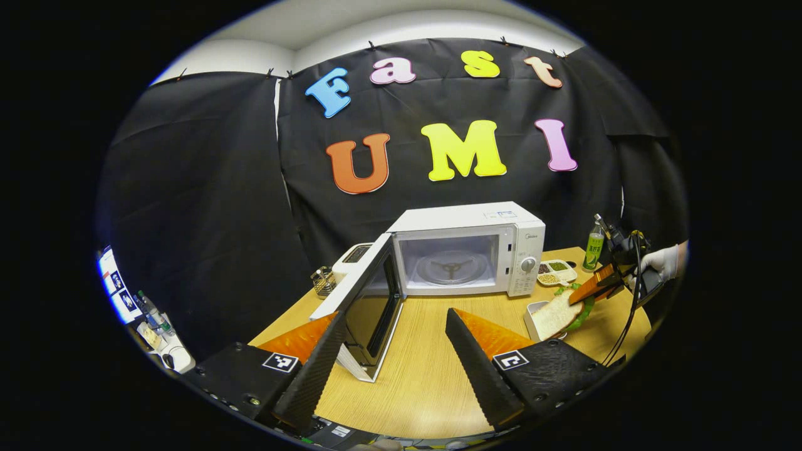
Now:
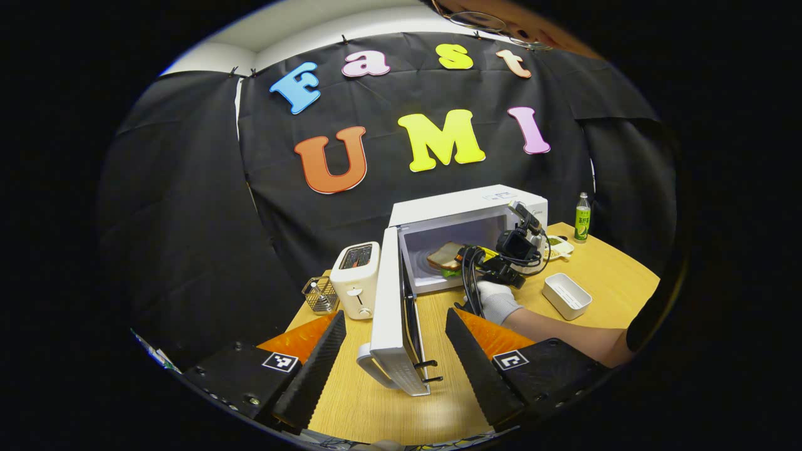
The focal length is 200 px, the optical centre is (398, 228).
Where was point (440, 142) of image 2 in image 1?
[461, 153]
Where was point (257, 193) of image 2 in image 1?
[290, 187]
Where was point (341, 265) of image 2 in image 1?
[345, 259]
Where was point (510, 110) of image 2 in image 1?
[537, 122]
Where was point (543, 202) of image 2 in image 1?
[541, 225]
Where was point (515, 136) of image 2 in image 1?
[541, 151]
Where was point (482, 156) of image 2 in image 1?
[503, 170]
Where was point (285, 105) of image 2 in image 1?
[319, 109]
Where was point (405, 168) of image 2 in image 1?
[424, 176]
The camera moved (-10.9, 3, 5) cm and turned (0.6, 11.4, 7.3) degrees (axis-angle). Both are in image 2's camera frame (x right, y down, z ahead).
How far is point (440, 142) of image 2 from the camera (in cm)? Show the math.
Match in image 1: (461, 153)
Lens distortion: too large to triangulate
Estimated depth ≈ 74.2 cm
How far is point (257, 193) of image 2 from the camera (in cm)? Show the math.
Match in image 1: (290, 187)
Lens distortion: too large to triangulate
Estimated depth ≈ 67.8 cm
